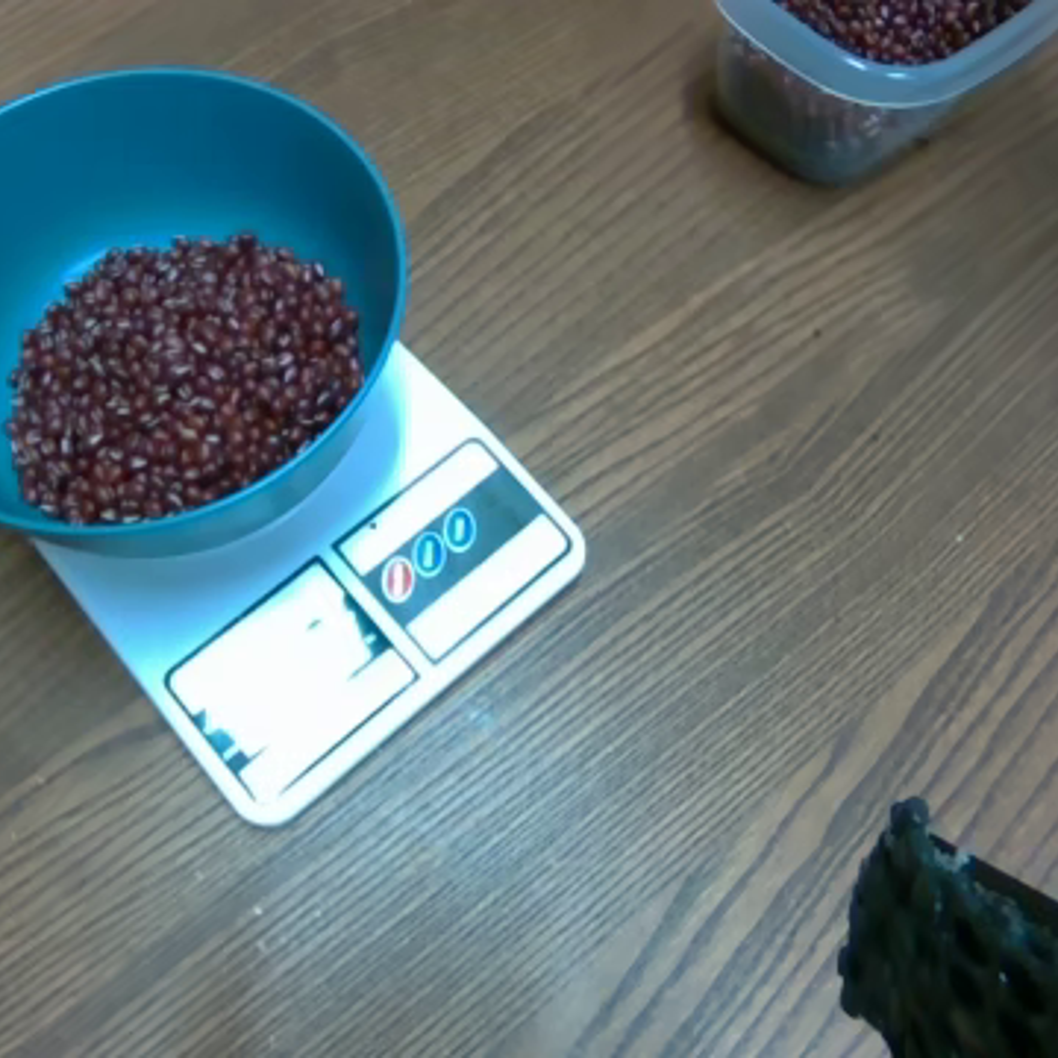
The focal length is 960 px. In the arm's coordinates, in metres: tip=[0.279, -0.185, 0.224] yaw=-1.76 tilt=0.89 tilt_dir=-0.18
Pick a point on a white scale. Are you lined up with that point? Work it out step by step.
White scale: at (298, 633)
Where the gripper would land if it went straight down: (419, 936)
Gap right in the image ~ -0.042 m
Gap up in the image ~ 0.095 m
Image right, in the arm's axes = (cos(yaw), sin(yaw)) = (cos(-1.76), sin(-1.76)) = (-0.188, -0.982)
Image up, in the arm's axes = (-sin(yaw), cos(yaw)) = (0.982, -0.188)
Move = gap right * image right + gap up * image up = -0.042 * (-0.188, -0.982) + 0.095 * (0.982, -0.188) = (0.101, 0.023) m
Target = tip + move = (0.279, -0.185) + (0.101, 0.023) = (0.380, -0.162) m
Distance to move = sqrt(0.101**2 + 0.023**2) = 0.104 m
Lined up (within 0.02 m)? 0.104 >= 0.02, so no
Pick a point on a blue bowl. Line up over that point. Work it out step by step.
Blue bowl: at (139, 157)
Where the gripper would land if it went straight down: (419, 936)
Gap right in the image ~ -0.100 m
Gap up in the image ~ 0.253 m
Image right, in the arm's axes = (cos(yaw), sin(yaw)) = (cos(-1.76), sin(-1.76)) = (-0.188, -0.982)
Image up, in the arm's axes = (-sin(yaw), cos(yaw)) = (0.982, -0.188)
Move = gap right * image right + gap up * image up = -0.100 * (-0.188, -0.982) + 0.253 * (0.982, -0.188) = (0.267, 0.051) m
Target = tip + move = (0.279, -0.185) + (0.267, 0.051) = (0.546, -0.134) m
Distance to move = sqrt(0.267**2 + 0.051**2) = 0.272 m
Lined up to begin with (within 0.02 m)? 0.272 >= 0.02, so no
